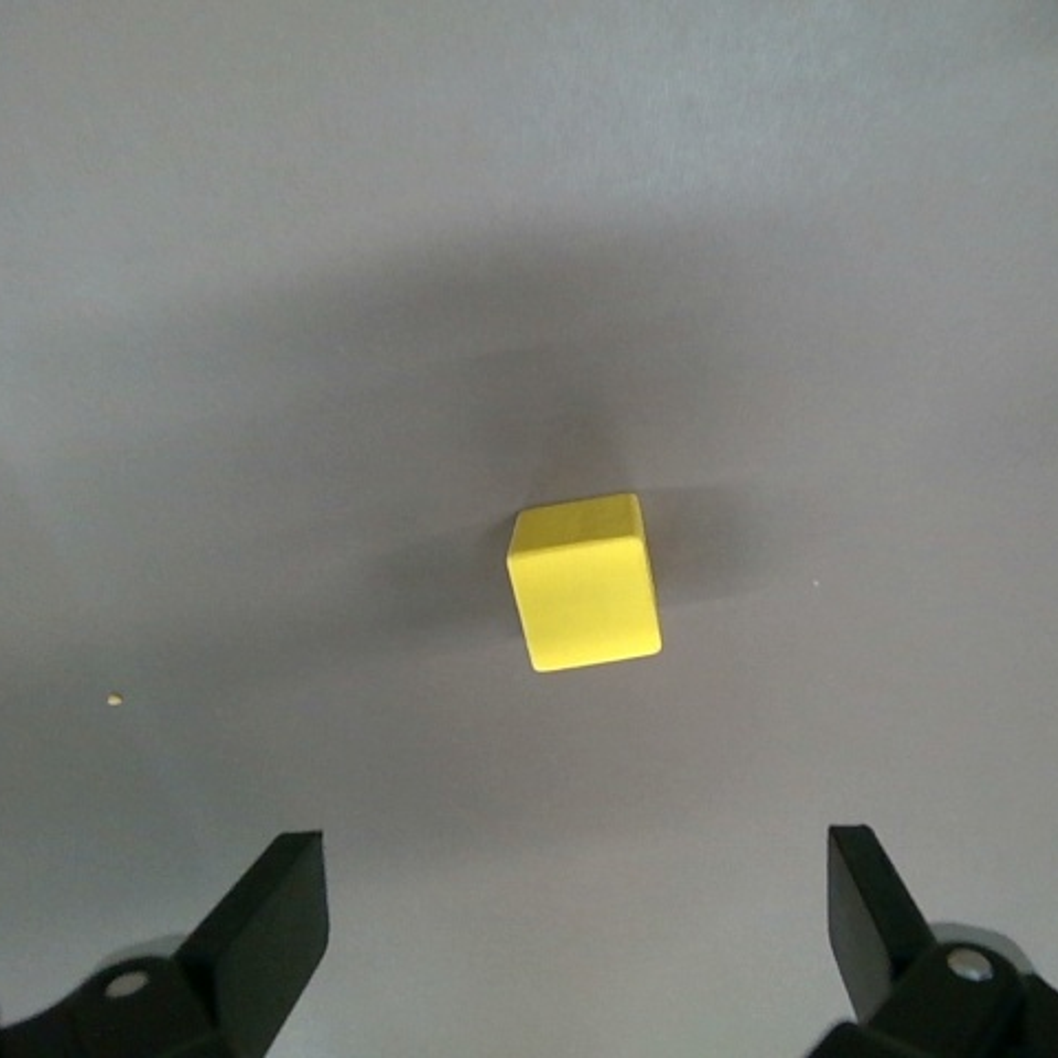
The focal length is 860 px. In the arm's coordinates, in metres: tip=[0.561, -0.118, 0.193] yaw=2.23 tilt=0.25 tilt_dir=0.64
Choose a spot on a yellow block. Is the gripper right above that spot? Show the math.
Yellow block: at (580, 574)
Where the gripper would land: (599, 542)
Offset right in the image ≈ -0.007 m
Offset up in the image ≈ -0.011 m
Image right, in the arm's axes = (cos(yaw), sin(yaw)) = (cos(2.23), sin(2.23)) = (-0.612, 0.790)
Image up, in the arm's axes = (-sin(yaw), cos(yaw)) = (-0.790, -0.612)
Move = offset right × image right + offset up × image up = -0.007 × (-0.612, 0.790) + (-0.011) × (-0.790, -0.612) = (0.013, 0.001) m
New position = tip + move = (0.561, -0.118) + (0.013, 0.001) = (0.574, -0.117) m
Length of the move = √(0.013² + 0.001²) = 0.013 m
Lined up (within 0.02 m)? 0.013 < 0.02, so yes
